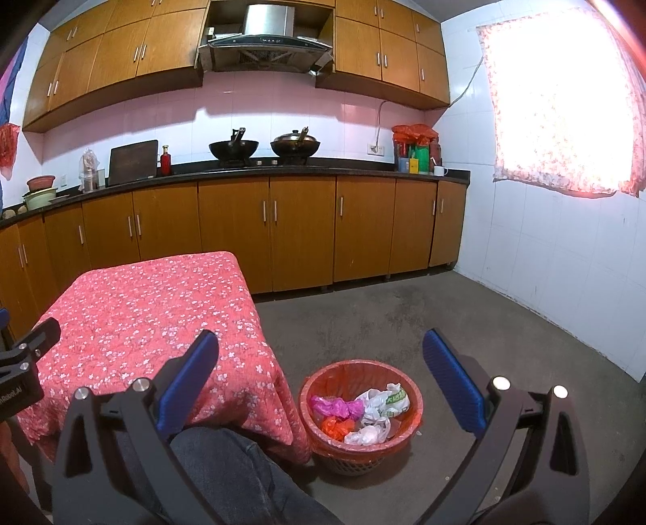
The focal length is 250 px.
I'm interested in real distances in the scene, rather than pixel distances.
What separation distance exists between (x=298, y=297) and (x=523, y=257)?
1597 millimetres

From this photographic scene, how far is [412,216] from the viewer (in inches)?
63.84

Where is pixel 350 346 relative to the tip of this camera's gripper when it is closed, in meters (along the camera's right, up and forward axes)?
(0.132, -0.348, 0.973)

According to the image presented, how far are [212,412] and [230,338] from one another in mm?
120

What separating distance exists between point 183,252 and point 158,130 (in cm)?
103.9

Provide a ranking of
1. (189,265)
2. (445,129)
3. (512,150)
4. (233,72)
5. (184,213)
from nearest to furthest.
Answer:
(189,265) < (184,213) < (512,150) < (233,72) < (445,129)

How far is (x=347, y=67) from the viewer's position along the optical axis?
4.322 feet

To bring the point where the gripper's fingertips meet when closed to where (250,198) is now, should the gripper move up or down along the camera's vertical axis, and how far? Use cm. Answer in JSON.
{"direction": "up", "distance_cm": 38.0}

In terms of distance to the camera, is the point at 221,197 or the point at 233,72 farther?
the point at 233,72

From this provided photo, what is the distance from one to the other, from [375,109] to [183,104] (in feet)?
5.233

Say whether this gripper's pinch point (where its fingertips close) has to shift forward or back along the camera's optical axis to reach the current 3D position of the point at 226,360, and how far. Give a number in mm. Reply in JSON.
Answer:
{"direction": "forward", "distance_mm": 169}

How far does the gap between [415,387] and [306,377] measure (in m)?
0.509

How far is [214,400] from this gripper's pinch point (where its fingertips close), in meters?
0.235

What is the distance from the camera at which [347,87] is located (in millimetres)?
1621

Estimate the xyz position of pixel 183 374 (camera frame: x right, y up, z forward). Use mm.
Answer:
(-53, -43, 77)

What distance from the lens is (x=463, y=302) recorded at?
1.439 m

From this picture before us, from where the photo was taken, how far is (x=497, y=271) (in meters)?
1.545

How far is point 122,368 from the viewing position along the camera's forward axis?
0.243m

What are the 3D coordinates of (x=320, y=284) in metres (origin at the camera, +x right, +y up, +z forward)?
(-0.007, -0.128, 1.559)

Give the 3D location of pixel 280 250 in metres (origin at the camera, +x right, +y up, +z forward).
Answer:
(-0.231, 0.077, 1.394)

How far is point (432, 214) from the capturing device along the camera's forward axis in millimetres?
1678

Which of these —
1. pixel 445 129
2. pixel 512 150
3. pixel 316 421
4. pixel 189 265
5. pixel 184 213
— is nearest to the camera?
pixel 316 421

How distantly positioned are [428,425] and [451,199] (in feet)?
5.299

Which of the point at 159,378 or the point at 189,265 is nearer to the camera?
the point at 159,378

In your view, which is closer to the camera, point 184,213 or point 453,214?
point 184,213

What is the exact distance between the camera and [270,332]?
1.197 meters

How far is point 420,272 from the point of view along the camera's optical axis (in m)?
1.940
